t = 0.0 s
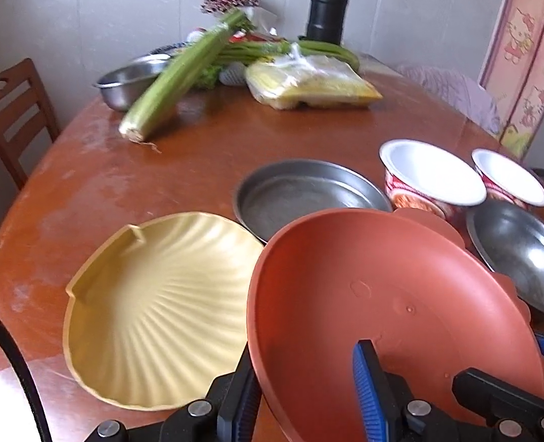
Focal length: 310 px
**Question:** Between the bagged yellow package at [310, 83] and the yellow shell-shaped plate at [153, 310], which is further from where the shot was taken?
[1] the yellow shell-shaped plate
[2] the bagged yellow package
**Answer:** [2] the bagged yellow package

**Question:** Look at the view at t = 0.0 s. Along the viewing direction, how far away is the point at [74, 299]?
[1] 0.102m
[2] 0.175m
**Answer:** [2] 0.175m

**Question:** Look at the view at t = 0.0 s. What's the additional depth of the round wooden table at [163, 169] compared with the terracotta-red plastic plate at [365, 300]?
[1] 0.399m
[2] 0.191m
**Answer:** [2] 0.191m

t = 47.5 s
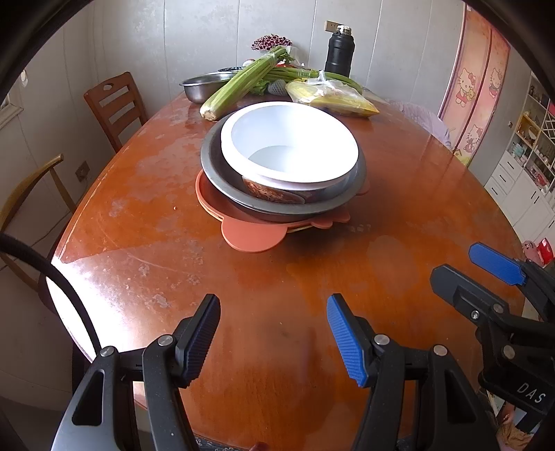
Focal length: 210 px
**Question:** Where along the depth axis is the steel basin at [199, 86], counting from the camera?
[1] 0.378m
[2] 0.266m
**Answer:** [1] 0.378m

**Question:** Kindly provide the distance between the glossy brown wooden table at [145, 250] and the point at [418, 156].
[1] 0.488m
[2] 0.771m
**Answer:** [1] 0.488m

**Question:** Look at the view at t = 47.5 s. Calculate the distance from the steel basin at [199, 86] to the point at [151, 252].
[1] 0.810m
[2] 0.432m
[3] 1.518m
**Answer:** [2] 0.432m

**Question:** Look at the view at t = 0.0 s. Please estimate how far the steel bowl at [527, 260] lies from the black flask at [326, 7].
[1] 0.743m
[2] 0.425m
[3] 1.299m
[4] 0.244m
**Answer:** [1] 0.743m

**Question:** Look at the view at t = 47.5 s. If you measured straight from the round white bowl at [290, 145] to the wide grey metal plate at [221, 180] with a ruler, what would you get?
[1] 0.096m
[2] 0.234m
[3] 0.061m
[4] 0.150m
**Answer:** [1] 0.096m

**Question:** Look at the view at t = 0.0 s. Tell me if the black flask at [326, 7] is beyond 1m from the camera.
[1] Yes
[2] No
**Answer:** [2] No

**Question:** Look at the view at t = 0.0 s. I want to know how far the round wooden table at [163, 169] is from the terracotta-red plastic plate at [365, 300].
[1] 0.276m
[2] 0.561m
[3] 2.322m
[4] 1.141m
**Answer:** [1] 0.276m

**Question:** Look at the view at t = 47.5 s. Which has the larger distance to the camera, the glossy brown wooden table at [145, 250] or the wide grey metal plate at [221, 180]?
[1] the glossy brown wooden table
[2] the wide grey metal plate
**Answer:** [1] the glossy brown wooden table

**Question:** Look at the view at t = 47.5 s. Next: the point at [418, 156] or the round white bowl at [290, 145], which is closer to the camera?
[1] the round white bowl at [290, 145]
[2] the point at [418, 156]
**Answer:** [1] the round white bowl at [290, 145]

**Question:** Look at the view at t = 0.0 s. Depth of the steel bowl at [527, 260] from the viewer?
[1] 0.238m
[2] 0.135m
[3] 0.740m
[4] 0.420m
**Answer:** [1] 0.238m

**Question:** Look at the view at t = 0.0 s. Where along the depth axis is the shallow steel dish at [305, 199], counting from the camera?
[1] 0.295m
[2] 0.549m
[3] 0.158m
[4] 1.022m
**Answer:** [1] 0.295m

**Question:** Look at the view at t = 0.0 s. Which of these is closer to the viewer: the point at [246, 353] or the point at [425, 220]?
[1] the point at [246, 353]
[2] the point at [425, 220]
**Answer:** [1] the point at [246, 353]

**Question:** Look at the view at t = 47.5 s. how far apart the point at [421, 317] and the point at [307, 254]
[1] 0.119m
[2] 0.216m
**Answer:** [1] 0.119m

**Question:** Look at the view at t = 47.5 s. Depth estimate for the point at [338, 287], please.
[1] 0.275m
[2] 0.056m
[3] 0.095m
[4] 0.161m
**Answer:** [4] 0.161m

